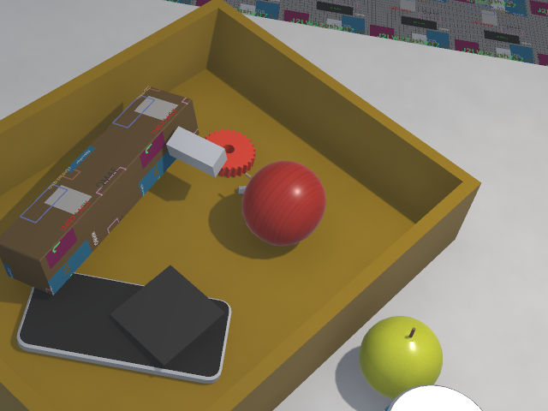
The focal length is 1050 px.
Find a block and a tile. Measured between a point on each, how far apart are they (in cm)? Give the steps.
Block: at (197, 151), depth ≈ 85.5 cm
Tile: at (167, 315), depth ≈ 79.4 cm
Gap in the image plane ≈ 12.8 cm
Depth gap = 85.5 - 79.4 = 6.1 cm
Straight-line distance = √(gap in the image plane² + depth gap²) = √(12.8² + 6.1²) = 14.2 cm
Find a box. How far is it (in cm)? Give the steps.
Position in the image: (95, 192)
Edges: (14, 279), (179, 95)
Apparent size = √((179 - 14)² + (279 - 95)²) = 247 px
Physical size ≈ 20.6 cm
Distance from the camera = focal length · physical size / apparent size = 1050 · 20.6 / 247 = 87.6 cm
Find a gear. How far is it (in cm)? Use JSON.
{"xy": [235, 151], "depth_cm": 92.7}
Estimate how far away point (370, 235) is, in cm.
90.4
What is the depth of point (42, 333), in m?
0.778
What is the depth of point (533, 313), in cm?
88.1
